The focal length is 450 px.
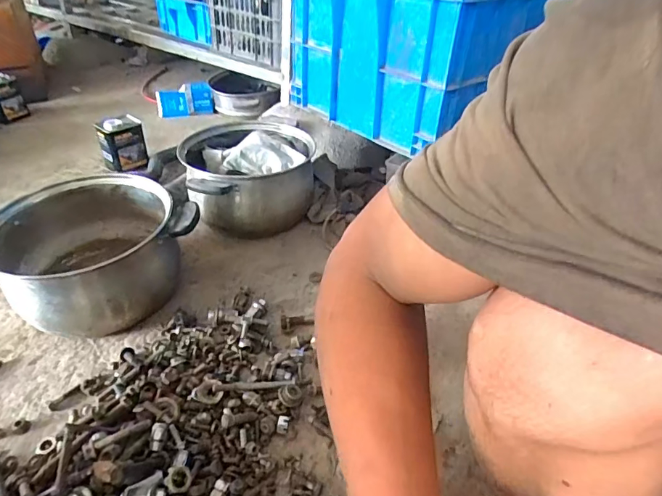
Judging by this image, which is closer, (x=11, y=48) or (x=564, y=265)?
(x=564, y=265)

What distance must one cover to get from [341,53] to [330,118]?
0.14 m

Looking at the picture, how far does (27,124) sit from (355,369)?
1563 mm

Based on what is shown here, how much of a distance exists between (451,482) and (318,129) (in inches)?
37.74

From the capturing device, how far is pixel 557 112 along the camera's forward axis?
140 mm

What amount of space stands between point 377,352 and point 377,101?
683mm

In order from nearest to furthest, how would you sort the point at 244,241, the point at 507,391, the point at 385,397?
1. the point at 507,391
2. the point at 385,397
3. the point at 244,241

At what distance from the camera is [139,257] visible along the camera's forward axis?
721mm

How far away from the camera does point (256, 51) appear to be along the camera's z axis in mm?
1404

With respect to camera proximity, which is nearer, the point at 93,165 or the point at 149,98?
the point at 93,165

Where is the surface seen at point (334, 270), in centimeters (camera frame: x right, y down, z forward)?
(0.2, 1.6, 31.9)

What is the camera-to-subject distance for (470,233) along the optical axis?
190mm

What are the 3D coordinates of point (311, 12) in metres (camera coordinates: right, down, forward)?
(-0.040, -0.477, 0.916)

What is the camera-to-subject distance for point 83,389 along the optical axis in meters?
0.65

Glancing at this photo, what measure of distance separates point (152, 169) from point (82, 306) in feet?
1.91

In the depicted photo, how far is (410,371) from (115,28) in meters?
2.03

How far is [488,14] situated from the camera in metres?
0.69

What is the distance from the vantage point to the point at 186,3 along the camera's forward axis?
1.55m

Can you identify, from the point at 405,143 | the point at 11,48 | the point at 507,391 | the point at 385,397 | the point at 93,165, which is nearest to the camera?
the point at 507,391

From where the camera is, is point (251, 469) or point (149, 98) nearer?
point (251, 469)

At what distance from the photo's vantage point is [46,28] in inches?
84.21

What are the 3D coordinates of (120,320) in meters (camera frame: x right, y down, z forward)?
(-0.334, 0.116, 0.730)

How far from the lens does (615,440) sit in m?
0.16
